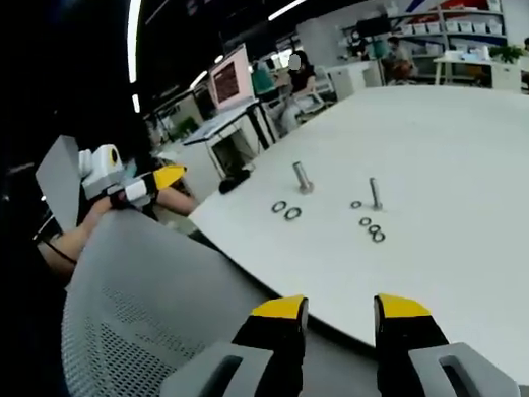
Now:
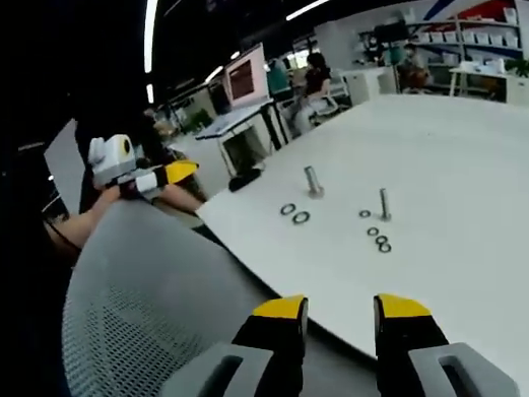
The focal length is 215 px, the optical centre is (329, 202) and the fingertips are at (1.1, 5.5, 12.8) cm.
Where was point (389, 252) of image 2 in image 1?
[383, 241]
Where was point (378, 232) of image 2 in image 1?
[370, 221]
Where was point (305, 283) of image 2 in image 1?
[300, 277]
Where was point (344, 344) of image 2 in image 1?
[345, 336]
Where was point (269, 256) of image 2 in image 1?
[263, 254]
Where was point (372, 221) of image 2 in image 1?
[363, 212]
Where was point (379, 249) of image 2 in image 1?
[373, 239]
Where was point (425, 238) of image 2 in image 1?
[418, 224]
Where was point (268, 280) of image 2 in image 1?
[265, 280]
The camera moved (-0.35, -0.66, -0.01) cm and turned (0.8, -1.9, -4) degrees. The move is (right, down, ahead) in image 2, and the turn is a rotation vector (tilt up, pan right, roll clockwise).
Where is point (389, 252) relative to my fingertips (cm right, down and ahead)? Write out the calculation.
In image 1: (383, 241)
Lens distortion: small
With the camera's turn undone = (383, 241) rotated by (-0.8, 1.9, 4) degrees = (388, 248)
Disparity in y = 248 - 252 = -4 px, too small to triangulate
Estimated depth ≈ 30.0 cm
Right of the camera ≈ 8.7 cm
Down from the camera ≈ 7.2 cm
From the fingertips = (right, down, depth) - fingertips = (8.7, 7.2, 30.0) - (1.1, 5.5, 12.8) = (7.6, 1.7, 17.2) cm
Is that point where the fingertips would close? no
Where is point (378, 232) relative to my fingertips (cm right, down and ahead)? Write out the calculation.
In image 1: (370, 221)
Lens distortion: small
With the camera's turn undone = (370, 221) rotated by (-0.8, 1.9, 4) degrees = (376, 227)
Disparity in y = 227 - 232 = -5 px, too small to triangulate
Estimated depth ≈ 33.8 cm
Right of the camera = (x - centre x) × depth / focal length = (378 - 329) × 33.8 / 215 = 7.7 cm
Down from the camera = (y - centre y) × depth / focal length = (232 - 202) × 33.8 / 215 = 4.7 cm
From the fingertips = (right, down, depth) - fingertips = (7.7, 4.7, 33.8) - (1.1, 5.5, 12.8) = (6.6, -0.8, 21.0) cm
Is that point where the fingertips would close? no
